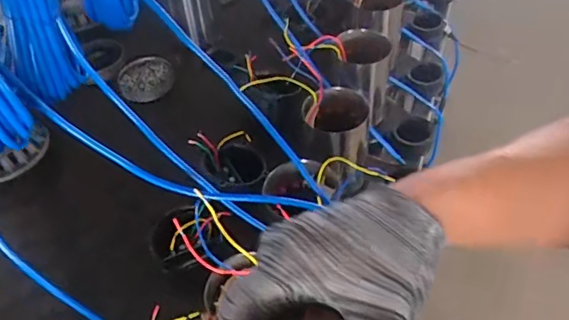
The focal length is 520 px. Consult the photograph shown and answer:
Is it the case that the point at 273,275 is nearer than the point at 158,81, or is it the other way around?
the point at 273,275

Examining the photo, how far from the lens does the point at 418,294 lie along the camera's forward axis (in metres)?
0.28

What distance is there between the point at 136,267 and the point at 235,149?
0.24m

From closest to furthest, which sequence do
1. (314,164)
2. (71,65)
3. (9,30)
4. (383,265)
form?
1. (383,265)
2. (9,30)
3. (71,65)
4. (314,164)

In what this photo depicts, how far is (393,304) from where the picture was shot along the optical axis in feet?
0.88

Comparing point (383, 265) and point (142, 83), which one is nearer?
point (383, 265)

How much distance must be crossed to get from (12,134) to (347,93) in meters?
0.44

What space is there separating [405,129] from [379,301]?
24.90 inches

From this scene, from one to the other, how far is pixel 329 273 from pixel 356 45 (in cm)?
63.9

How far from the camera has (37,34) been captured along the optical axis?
48.5cm

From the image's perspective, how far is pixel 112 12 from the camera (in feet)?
1.93

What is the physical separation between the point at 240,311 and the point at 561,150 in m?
0.23

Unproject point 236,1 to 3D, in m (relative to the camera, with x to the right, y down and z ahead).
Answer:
(-0.119, -0.389, 1.283)

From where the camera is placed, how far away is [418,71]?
3.108 feet

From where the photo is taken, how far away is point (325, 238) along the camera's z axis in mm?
287

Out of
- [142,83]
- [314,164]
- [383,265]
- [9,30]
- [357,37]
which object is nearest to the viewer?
[383,265]

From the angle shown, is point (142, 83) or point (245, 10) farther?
point (245, 10)

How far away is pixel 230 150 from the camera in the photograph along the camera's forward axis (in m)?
0.84

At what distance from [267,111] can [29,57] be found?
0.47 meters

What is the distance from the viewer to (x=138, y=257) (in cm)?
71.4

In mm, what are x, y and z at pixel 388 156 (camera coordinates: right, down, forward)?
(165, -5, 830)

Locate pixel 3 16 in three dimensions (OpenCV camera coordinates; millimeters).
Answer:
(-248, -126, 462)

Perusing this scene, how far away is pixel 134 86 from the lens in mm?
1015
